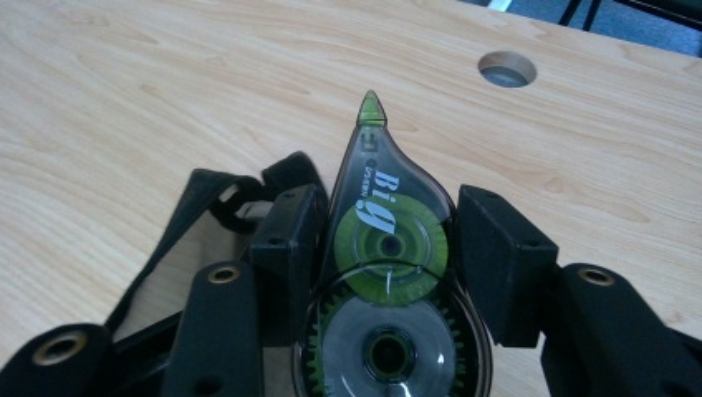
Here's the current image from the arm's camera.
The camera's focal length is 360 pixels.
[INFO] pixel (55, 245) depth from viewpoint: 23.8 centimeters
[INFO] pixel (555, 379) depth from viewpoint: 6.4 centimeters
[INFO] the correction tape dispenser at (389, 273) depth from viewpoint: 7.8 centimeters
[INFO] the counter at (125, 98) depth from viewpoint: 31.4 centimeters
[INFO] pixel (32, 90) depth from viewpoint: 32.5 centimeters
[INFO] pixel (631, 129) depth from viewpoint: 27.2 centimeters
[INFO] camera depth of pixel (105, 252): 23.4 centimeters
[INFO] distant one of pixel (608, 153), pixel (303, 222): pixel (608, 153)
